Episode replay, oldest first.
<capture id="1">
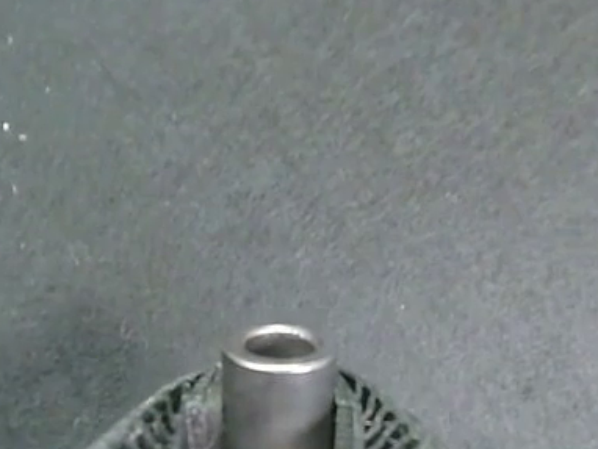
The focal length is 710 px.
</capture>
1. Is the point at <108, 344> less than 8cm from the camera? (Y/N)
N
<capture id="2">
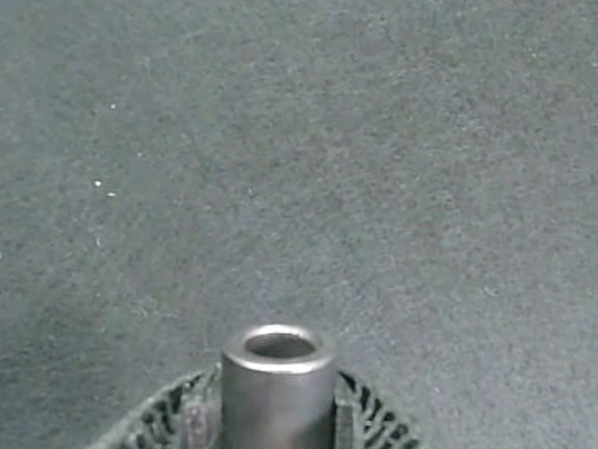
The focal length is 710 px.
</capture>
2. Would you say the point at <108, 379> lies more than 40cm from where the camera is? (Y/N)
N
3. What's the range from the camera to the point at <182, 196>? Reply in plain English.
Its depth is about 18.7cm.
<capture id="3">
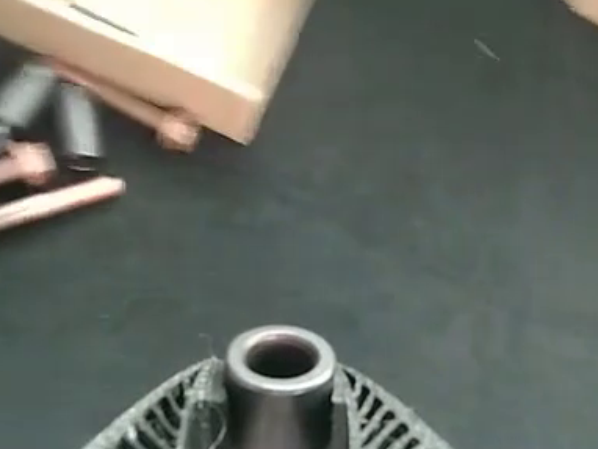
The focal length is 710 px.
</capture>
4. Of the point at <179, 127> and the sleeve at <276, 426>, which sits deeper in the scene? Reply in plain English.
Looks like the point at <179, 127>.
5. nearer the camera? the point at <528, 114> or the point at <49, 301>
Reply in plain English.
That's the point at <49, 301>.
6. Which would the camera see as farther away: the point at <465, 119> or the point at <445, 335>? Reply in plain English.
The point at <465, 119> is further away.
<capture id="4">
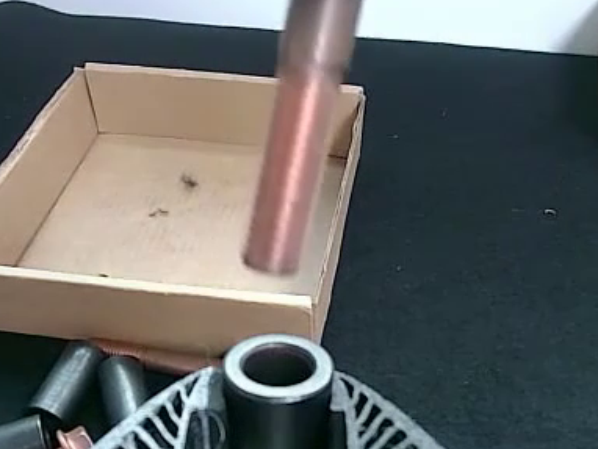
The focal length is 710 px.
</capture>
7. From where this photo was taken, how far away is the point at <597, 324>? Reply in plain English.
I'd estimate 31.6cm.
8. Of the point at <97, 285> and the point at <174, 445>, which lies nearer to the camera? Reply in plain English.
The point at <174, 445>.
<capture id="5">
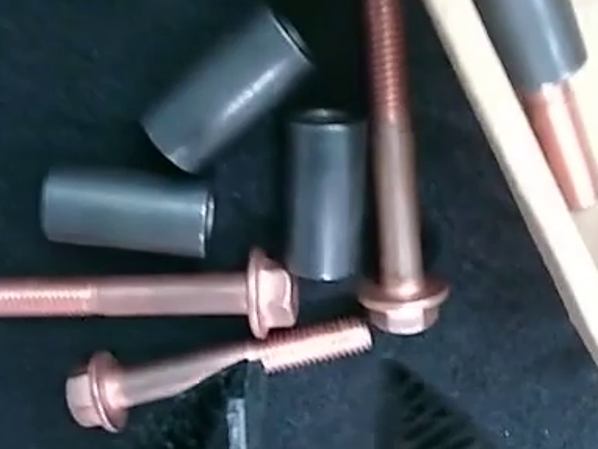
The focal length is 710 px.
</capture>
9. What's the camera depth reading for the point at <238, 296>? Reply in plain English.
It's about 16.9cm away.
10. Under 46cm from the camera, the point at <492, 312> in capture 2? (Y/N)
Y
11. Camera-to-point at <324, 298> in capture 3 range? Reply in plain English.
It's roughly 33.9cm from the lens.
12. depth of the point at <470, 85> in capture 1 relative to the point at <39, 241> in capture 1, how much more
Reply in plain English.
3.1cm behind.
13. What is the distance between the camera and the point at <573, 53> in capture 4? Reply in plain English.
Maybe 49.2cm.
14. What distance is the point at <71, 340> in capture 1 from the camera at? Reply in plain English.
The point at <71, 340> in capture 1 sits about 16.5cm away.
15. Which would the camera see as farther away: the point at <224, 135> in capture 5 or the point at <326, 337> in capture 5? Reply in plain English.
It would be the point at <326, 337> in capture 5.
